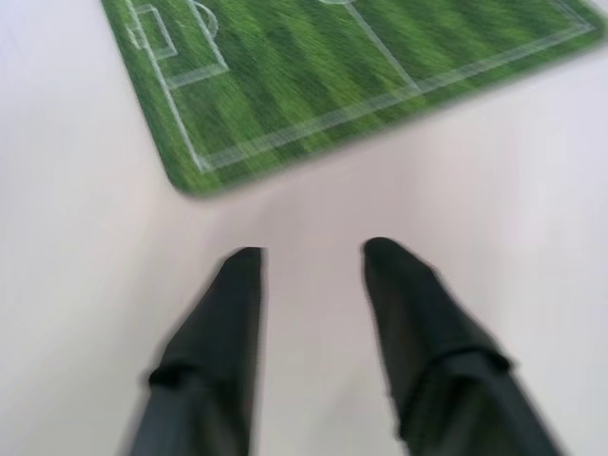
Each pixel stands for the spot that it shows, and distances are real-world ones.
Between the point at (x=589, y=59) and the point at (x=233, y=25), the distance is 189 mm.
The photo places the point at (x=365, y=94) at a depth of 175 mm.
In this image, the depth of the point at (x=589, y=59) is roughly 198 mm.
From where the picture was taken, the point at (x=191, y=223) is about 145 mm away.
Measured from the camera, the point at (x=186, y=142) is 161 mm away.
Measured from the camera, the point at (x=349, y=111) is 170 mm away.
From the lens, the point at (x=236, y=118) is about 166 mm away.
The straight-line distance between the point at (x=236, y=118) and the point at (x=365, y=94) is 61 mm.
